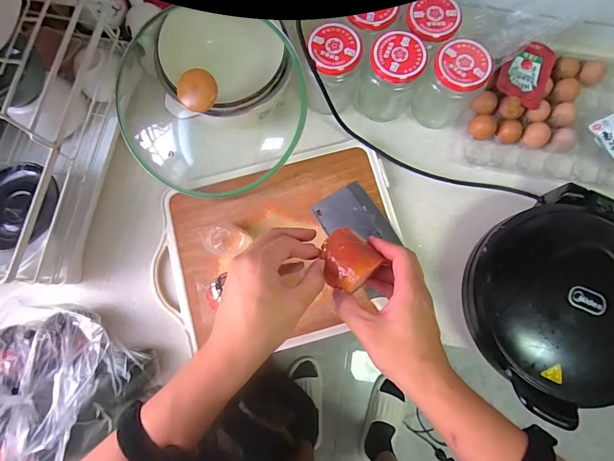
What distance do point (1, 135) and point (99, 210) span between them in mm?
203

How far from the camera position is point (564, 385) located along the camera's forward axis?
1.603ft

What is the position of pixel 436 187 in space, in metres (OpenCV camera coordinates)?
(0.225, -0.076, 0.632)

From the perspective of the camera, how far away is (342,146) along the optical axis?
0.636 m

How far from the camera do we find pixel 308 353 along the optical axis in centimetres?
135.4

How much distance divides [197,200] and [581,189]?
0.609 meters

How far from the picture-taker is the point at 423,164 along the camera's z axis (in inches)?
25.14

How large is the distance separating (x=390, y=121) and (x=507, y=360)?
430mm

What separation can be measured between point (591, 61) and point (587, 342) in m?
0.509

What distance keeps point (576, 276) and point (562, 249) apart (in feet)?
0.132

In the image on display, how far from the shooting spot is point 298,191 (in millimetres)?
620

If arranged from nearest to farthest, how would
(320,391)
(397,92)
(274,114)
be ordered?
(397,92)
(274,114)
(320,391)

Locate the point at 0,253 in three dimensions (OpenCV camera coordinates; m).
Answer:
(-0.465, 0.035, 0.549)

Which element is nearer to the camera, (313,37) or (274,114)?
(313,37)

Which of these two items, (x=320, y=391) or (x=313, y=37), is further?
(x=320, y=391)

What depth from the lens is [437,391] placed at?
31.7cm

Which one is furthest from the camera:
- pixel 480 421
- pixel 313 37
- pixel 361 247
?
pixel 313 37

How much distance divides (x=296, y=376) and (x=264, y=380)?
0.184 m

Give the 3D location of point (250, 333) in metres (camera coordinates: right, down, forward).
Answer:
(-0.049, 0.088, 0.311)

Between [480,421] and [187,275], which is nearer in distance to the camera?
[480,421]

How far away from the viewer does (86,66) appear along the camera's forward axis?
526mm

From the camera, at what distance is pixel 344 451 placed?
1295mm

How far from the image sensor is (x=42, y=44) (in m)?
0.524
